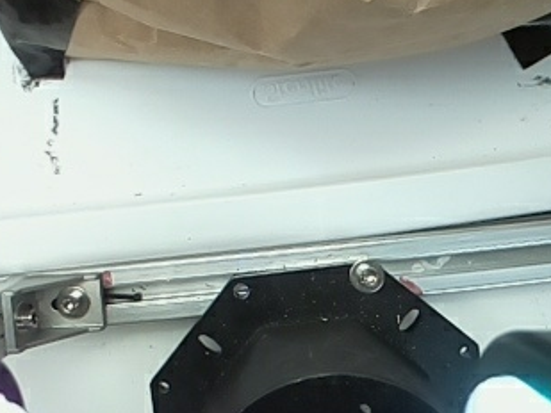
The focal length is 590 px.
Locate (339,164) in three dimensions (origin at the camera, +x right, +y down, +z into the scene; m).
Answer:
(0.031, -0.020, 0.288)

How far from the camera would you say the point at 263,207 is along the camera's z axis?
11.35 inches

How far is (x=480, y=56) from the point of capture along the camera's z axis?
0.29 meters

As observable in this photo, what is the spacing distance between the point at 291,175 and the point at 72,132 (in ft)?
0.36

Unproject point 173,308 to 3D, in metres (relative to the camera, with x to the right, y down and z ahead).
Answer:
(-0.051, 0.052, 0.295)

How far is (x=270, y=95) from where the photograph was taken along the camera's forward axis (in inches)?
11.23

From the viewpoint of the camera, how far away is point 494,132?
0.952 feet

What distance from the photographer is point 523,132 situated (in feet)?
0.95

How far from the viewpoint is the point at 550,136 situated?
291 mm

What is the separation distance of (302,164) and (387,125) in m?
0.05

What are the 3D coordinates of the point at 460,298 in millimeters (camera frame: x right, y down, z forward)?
(93, 46, 301)

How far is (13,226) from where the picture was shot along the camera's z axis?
11.07 inches

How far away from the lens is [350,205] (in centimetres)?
28.9

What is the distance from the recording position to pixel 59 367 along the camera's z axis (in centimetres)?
30.4

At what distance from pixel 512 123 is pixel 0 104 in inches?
9.92

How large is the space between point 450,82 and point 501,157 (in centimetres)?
4.4

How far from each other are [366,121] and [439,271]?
82mm

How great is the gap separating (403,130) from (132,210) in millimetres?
138
